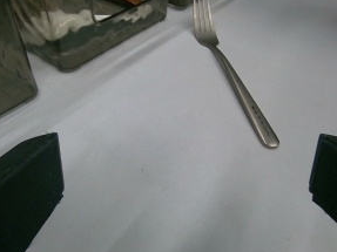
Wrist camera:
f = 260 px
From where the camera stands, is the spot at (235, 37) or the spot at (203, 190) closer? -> The spot at (203, 190)
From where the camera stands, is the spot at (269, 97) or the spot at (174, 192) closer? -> The spot at (174, 192)
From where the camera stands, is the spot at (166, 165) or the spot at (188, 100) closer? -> The spot at (166, 165)
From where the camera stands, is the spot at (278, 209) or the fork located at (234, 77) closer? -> The spot at (278, 209)
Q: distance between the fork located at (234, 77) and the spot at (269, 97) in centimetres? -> 3.4 cm
